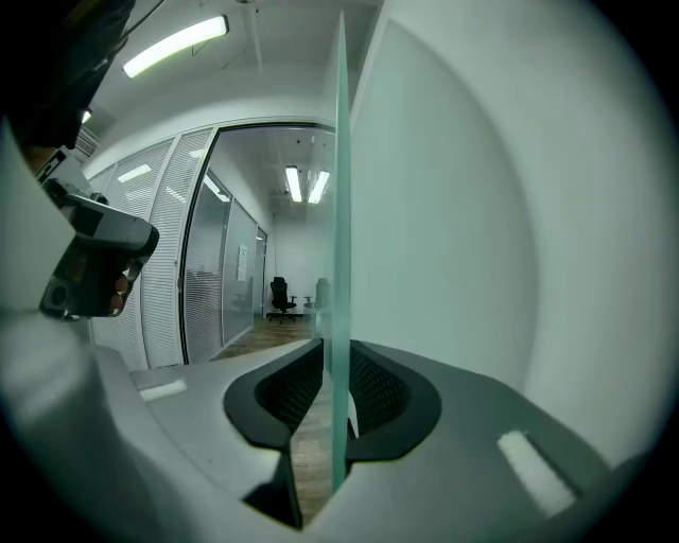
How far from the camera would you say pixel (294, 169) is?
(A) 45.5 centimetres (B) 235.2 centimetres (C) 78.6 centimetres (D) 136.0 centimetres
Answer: (B) 235.2 centimetres
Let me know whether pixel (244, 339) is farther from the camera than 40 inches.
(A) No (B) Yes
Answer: (B) Yes
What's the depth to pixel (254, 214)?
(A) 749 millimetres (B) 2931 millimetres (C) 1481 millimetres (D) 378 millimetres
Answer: (B) 2931 millimetres
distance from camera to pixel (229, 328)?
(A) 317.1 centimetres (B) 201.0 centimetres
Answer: (B) 201.0 centimetres
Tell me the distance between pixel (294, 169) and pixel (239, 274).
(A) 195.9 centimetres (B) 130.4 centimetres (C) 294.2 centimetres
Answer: (A) 195.9 centimetres
